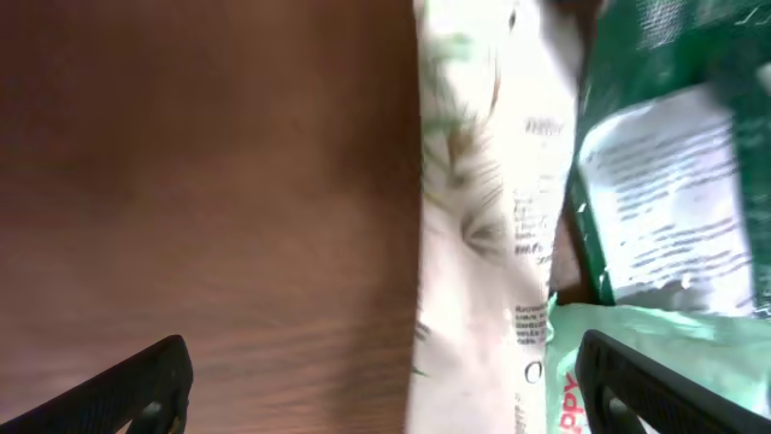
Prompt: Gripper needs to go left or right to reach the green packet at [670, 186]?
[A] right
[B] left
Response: [A]

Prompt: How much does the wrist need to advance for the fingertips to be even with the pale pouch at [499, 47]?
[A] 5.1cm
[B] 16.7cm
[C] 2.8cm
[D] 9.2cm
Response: [A]

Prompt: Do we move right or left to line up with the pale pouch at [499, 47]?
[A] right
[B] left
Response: [A]

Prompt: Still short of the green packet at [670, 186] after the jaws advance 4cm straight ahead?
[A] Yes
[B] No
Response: [A]

